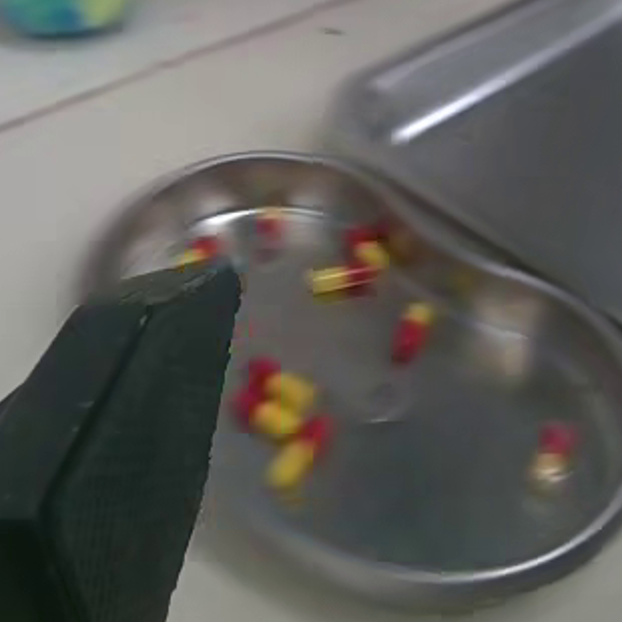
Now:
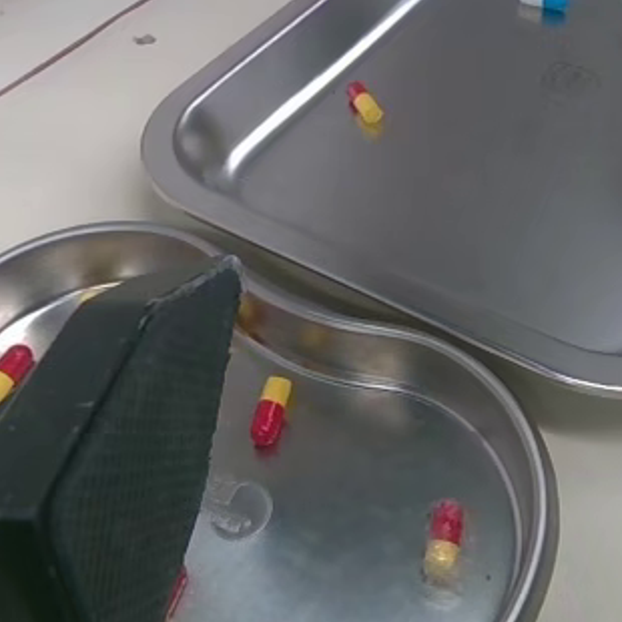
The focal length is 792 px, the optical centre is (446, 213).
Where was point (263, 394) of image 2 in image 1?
[408, 314]
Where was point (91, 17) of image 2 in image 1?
[289, 6]
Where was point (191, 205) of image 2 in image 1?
[368, 156]
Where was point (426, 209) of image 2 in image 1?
[560, 208]
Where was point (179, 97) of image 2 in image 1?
[363, 73]
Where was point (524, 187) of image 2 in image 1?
out of view
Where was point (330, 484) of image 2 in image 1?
[455, 397]
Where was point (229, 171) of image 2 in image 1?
[401, 138]
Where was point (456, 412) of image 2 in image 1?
[572, 364]
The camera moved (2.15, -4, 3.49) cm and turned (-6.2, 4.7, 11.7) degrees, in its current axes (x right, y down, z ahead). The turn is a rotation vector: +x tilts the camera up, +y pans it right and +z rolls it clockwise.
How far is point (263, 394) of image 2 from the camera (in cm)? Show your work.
Same point in image 1: (408, 314)
Lens distortion: small
Corrected for the turn = (408, 314) rotated by (6.2, -4.7, -11.7) degrees = (356, 241)
Parallax in y = 241 - 394 = -153 px
Pixels from centre = 241 - 213 = 28 px
Depth = (focal length * move down - pixels from centre * move ahead) / parallax = (792 * (-4) - 28 * 3.49) / (-153) = (-3168 - 97.72) / (-153) = -3265.72 / (-153) = 21.3 cm
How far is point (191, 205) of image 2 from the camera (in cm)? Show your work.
Same point in image 1: (368, 156)
Lens distortion: small
Corrected for the turn = (368, 156) rotated by (6.2, -4.7, -11.7) degrees = (282, 92)
Parallax in y = 92 - 205 = -113 px
Pixels from centre = 92 - 213 = -121 px
Depth = (focal length * move down - pixels from centre * move ahead) / parallax = (792 * (-4) - (-121) * 3.49) / (-113) = (-3168 - (-422.29)) / (-113) = -2745.71 / (-113) = 24.3 cm
